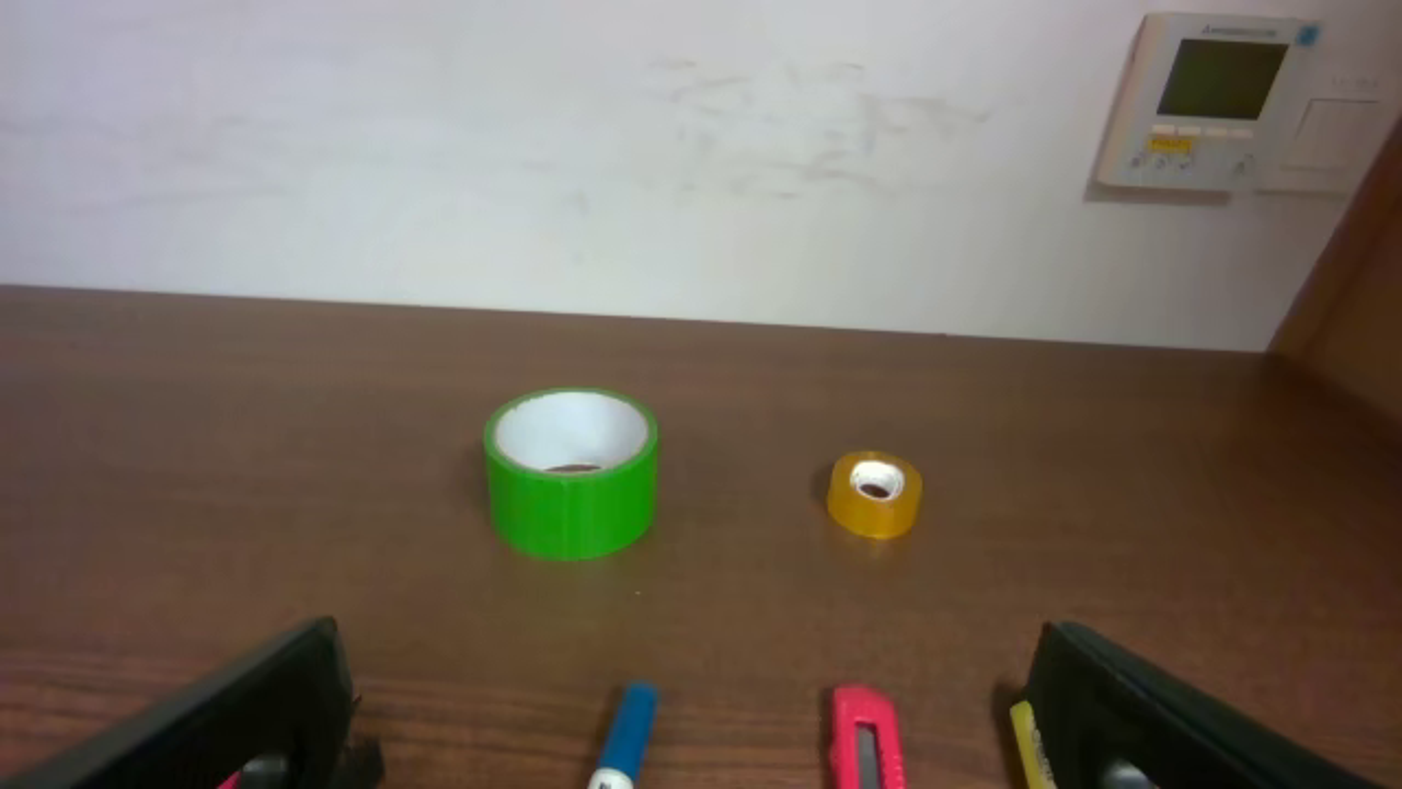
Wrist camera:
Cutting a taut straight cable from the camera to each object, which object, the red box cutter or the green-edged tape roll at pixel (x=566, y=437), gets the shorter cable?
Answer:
the red box cutter
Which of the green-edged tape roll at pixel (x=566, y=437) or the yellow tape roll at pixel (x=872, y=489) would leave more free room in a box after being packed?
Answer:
the yellow tape roll
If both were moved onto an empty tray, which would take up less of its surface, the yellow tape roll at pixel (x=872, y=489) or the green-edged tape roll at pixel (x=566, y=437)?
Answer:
the yellow tape roll
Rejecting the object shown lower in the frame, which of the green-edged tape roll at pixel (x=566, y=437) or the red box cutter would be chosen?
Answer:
the green-edged tape roll
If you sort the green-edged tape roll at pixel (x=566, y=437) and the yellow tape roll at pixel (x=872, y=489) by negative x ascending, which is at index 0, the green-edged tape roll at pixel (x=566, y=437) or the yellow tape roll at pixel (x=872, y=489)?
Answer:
the yellow tape roll
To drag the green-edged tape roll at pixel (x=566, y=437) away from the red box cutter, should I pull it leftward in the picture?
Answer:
yes
